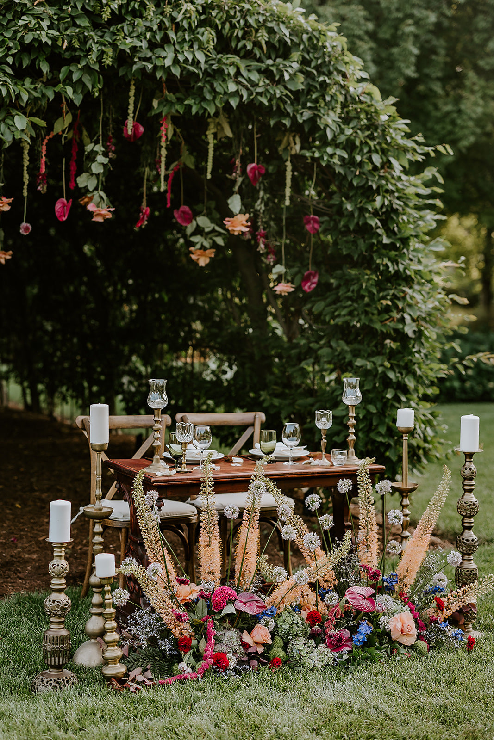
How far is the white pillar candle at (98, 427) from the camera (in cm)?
250.4
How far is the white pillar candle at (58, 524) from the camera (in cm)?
232.4
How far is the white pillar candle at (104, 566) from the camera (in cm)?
233.6
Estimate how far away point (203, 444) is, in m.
2.90
